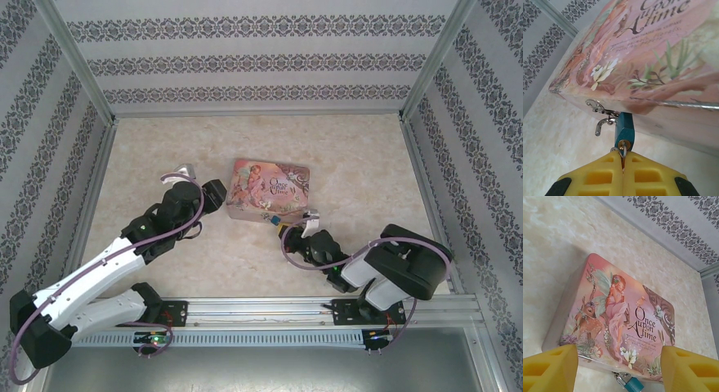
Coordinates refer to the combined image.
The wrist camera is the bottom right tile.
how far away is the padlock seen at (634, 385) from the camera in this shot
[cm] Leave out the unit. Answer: 29.2
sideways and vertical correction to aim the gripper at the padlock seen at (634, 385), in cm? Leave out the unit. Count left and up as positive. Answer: [-2.7, -20.0]
